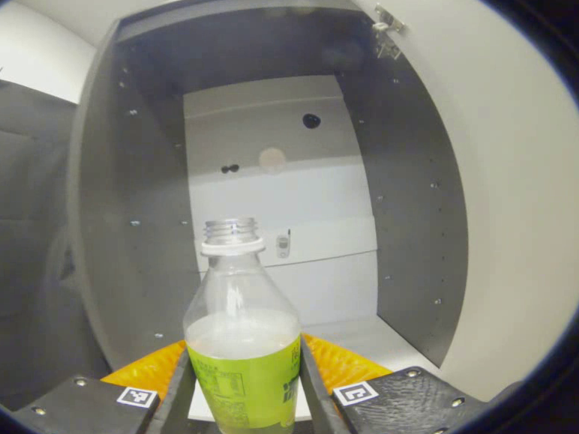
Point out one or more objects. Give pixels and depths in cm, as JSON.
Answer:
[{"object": "bottle", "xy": [243, 358], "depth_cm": 8.7}, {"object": "cabinet", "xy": [133, 238], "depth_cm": 24.2}]

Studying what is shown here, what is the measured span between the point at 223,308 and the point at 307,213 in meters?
0.400

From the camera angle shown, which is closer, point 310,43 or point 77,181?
point 77,181

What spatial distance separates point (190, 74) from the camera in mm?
396

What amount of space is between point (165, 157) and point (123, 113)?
5.48 inches

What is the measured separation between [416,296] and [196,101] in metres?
0.651

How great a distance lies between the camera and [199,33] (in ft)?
0.814

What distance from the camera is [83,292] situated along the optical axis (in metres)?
0.145

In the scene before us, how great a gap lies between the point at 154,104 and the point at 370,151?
1.385 ft

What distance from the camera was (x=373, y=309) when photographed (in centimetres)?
49.5

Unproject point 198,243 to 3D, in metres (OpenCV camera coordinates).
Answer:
(-0.187, 0.063, 0.470)

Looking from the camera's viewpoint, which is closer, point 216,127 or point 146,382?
point 146,382

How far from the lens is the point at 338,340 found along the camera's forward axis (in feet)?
1.345

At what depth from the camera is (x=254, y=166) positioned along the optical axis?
0.489 metres

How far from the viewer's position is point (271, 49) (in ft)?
1.168

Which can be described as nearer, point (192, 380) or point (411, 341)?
point (192, 380)

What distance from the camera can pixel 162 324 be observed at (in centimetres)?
26.9

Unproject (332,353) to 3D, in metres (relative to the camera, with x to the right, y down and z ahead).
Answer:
(0.027, 0.082, 0.109)
